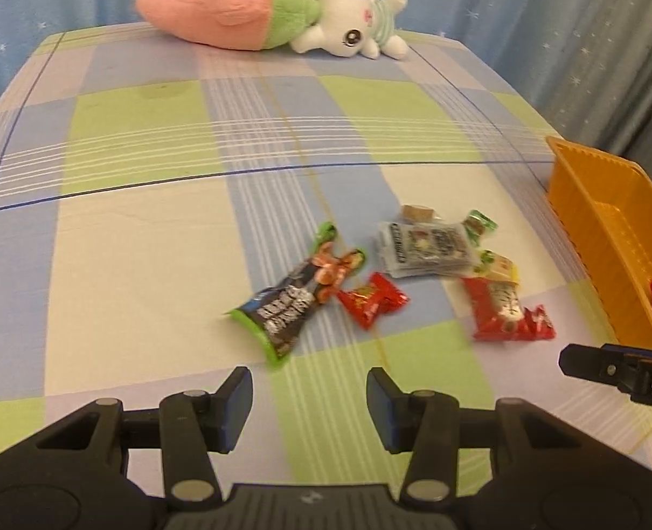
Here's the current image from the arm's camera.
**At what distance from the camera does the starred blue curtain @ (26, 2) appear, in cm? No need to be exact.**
Roughly 44 centimeters.

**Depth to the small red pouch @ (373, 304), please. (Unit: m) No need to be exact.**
Roughly 0.27 meters.

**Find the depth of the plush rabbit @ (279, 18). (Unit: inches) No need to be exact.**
Roughly 17 inches.

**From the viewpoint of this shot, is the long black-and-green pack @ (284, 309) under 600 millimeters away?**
Yes.

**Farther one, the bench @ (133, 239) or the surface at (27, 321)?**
The bench @ (133, 239).

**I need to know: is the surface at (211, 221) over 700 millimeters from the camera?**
No.

